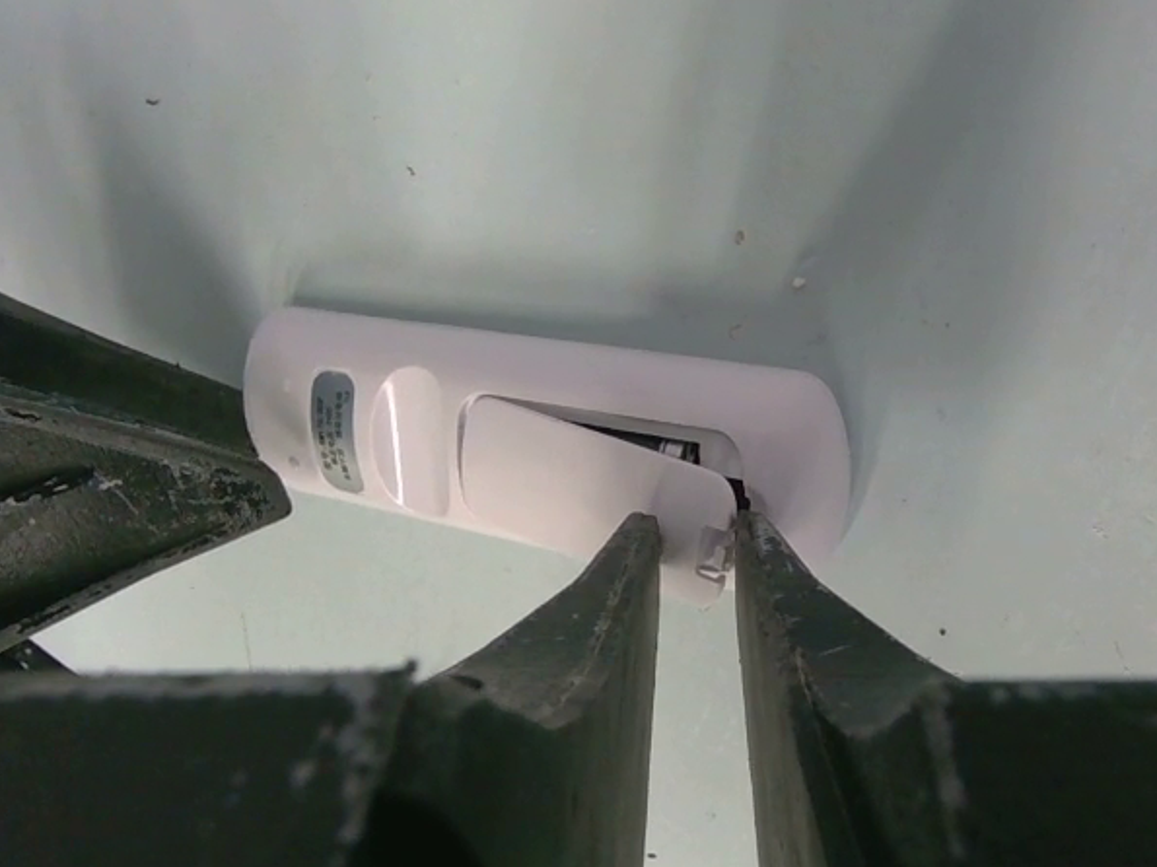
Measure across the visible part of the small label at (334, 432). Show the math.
True size ≈ 2.7 cm
Edges: (329, 371), (340, 489)
Apparent size = √((340 - 329)² + (489 - 371)²) = 119 px
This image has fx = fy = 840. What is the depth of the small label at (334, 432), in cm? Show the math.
Depth = focal length · true size / apparent size = 840 · 2.7 / 119 = 19.1 cm
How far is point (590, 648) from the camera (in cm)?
8.5
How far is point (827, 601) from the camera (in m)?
0.10
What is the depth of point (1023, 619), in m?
0.16
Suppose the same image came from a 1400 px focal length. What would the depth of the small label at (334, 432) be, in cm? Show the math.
Depth = focal length · true size / apparent size = 1400 · 2.7 / 119 = 31.8 cm
